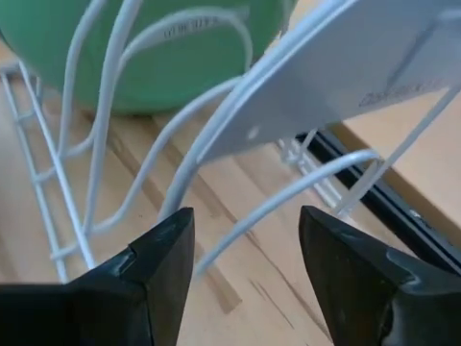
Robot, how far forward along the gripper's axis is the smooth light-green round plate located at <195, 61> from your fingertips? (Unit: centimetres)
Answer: about 19.6 cm
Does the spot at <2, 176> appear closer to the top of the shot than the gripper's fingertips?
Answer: yes
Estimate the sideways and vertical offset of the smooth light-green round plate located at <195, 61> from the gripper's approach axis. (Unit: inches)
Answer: left 1.2 in / up 2.0 in
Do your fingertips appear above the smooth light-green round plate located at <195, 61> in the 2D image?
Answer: no
